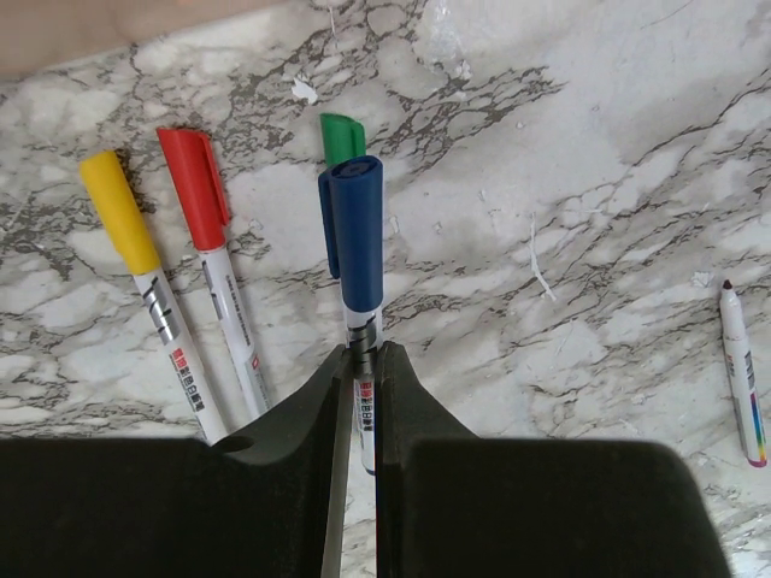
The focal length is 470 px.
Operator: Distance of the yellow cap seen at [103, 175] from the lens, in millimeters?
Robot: about 150 mm
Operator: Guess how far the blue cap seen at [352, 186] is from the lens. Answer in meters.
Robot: about 0.098 m
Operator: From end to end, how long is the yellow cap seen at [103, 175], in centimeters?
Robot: about 4.0 cm
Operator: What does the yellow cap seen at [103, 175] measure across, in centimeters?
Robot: about 1.2 cm
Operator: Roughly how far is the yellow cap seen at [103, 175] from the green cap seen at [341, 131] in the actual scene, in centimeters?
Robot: about 7.8 cm
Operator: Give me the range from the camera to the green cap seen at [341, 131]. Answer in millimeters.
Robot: about 158 mm
